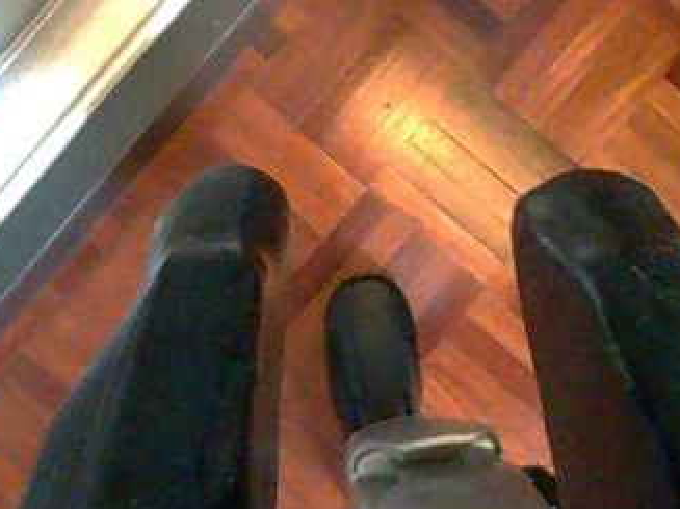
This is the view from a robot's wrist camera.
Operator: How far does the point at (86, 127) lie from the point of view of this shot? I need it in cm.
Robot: 52.6 centimeters
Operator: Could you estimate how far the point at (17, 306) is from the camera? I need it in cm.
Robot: 60.0 centimeters
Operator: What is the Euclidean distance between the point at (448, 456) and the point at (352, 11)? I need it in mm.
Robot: 400 millimeters
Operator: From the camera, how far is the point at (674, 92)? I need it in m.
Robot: 0.654 meters
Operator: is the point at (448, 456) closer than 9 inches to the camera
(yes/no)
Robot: no
